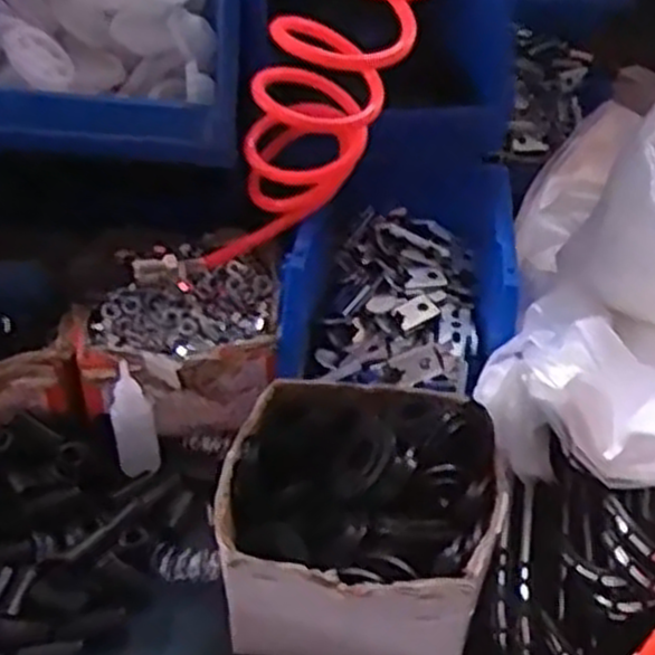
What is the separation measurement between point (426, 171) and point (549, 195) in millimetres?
147

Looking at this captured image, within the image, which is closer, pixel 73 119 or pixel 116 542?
pixel 116 542

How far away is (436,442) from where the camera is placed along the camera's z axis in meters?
0.472

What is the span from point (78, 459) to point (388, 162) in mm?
324

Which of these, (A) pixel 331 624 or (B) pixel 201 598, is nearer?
(A) pixel 331 624

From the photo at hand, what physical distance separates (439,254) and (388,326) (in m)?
0.097

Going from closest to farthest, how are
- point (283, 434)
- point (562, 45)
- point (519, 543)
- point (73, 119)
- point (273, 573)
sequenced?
point (273, 573)
point (519, 543)
point (283, 434)
point (73, 119)
point (562, 45)

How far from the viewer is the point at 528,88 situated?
880 millimetres

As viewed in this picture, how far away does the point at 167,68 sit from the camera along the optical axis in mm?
679

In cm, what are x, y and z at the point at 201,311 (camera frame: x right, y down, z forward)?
(-8.8, -1.1, 64.1)

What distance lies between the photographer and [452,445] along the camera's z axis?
0.475m

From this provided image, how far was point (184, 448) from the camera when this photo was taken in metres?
0.602

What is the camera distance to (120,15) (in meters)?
0.673

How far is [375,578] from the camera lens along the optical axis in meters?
0.425

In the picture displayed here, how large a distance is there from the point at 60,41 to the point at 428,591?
0.498m

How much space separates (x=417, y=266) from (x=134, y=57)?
258mm

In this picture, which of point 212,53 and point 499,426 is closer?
point 499,426

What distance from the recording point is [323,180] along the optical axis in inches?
24.30

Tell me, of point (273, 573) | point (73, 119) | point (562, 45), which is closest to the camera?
point (273, 573)

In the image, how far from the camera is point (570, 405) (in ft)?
1.546

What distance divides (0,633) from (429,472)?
0.793 feet

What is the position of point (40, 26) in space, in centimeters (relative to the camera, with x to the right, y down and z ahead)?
(-20.6, -21.7, 67.6)

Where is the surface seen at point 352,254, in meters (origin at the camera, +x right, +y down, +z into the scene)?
(0.021, -0.057, 0.713)
